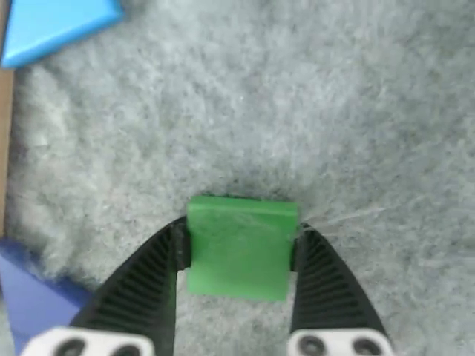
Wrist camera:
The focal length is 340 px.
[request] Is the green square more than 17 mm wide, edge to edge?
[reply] Yes
